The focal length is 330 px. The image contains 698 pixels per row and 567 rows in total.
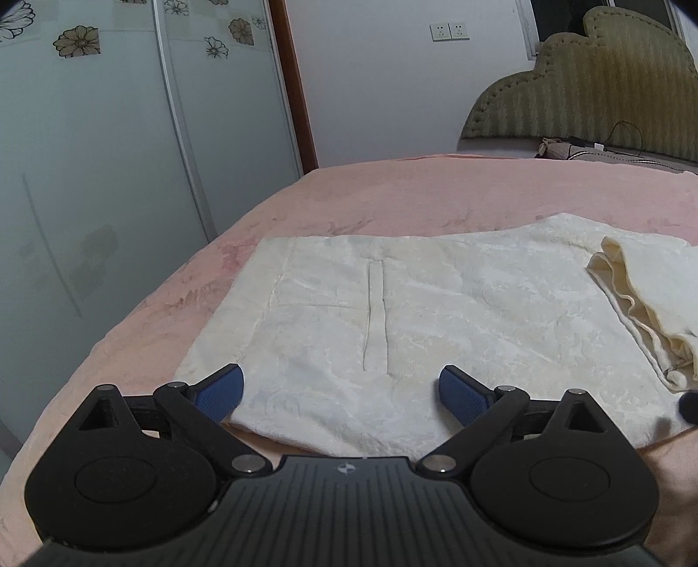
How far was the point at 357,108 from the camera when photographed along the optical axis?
1394 mm

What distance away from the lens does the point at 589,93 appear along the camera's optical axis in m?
0.96

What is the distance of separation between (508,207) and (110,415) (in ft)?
1.49

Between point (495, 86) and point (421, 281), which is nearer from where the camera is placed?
point (421, 281)

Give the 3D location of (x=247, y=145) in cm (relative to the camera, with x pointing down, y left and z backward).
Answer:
(-54.6, 35.5, -108.1)

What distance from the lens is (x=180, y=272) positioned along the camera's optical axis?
13.20 inches

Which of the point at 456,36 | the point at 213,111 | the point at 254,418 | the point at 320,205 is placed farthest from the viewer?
the point at 456,36

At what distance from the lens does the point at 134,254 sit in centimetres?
62.3

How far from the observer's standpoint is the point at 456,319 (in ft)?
0.64

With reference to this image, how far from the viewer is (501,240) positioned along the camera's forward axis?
267 millimetres

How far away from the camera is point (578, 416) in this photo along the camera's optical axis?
3.04 inches

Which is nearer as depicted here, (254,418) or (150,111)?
(254,418)

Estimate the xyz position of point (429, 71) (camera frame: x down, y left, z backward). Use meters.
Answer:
(-1.018, -0.391, -1.201)

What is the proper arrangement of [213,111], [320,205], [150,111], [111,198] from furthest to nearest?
[213,111], [150,111], [111,198], [320,205]

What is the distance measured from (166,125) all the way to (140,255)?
0.36 m

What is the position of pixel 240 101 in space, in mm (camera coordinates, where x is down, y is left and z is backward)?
(-713, 384, -1017)

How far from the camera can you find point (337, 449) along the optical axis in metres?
0.12

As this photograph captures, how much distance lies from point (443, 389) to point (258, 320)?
0.12m

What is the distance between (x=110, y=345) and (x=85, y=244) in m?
0.42

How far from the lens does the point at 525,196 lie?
1.363 ft

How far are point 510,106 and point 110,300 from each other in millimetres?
1610

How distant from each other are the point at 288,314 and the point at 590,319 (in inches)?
8.18

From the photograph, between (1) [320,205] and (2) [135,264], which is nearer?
(1) [320,205]
